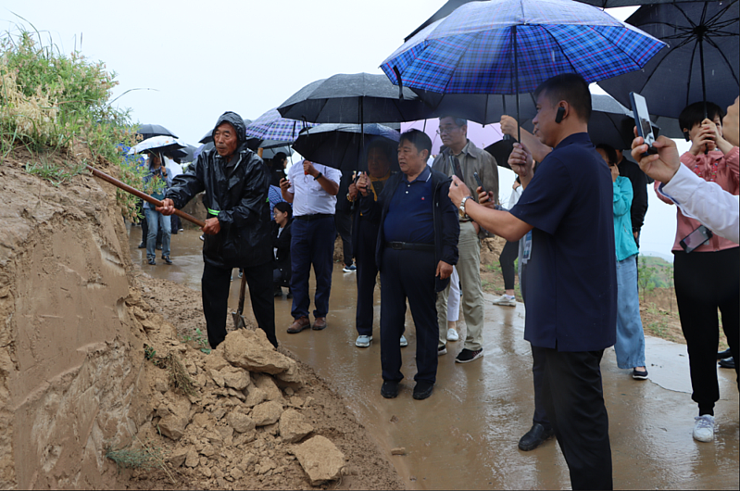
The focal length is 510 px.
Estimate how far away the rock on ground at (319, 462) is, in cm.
283.2
